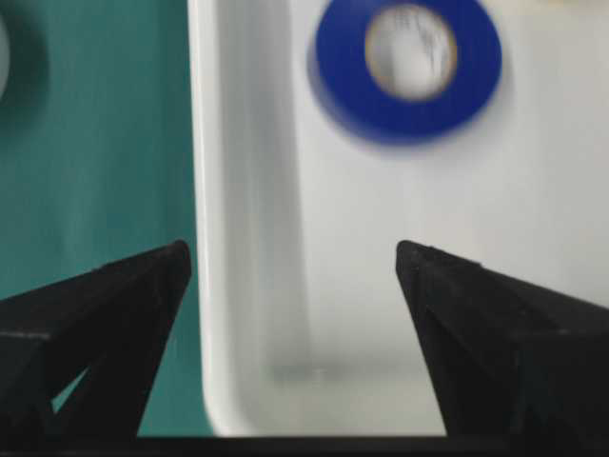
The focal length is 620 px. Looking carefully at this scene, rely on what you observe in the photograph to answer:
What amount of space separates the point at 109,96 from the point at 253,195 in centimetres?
6.6

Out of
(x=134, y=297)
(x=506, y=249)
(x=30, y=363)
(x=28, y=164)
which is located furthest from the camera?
(x=506, y=249)

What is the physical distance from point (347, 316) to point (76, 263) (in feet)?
0.340

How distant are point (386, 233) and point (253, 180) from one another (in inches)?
2.26

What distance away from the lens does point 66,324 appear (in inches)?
3.71

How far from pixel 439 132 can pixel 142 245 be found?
12.0 centimetres

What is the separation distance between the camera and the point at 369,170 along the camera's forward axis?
0.247 meters

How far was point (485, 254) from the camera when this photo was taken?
0.833ft

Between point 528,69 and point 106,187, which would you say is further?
point 528,69

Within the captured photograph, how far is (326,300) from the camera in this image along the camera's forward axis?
0.785 ft

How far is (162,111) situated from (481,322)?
171 mm

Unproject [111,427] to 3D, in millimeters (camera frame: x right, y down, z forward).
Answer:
(-35, 35, 115)

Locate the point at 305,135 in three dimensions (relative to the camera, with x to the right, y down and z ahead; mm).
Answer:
(2, -40, 243)

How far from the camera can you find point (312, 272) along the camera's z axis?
239 millimetres

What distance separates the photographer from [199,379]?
23.1 centimetres

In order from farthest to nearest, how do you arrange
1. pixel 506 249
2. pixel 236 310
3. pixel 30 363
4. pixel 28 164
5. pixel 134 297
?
pixel 506 249, pixel 28 164, pixel 236 310, pixel 134 297, pixel 30 363

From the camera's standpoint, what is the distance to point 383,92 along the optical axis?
232mm

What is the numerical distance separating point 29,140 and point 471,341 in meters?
0.185

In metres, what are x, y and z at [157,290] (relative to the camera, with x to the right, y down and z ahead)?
(-0.030, 0.011, 0.131)

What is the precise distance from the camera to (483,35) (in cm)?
24.1

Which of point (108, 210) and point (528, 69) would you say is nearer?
point (108, 210)

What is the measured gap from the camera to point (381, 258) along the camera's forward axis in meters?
0.245
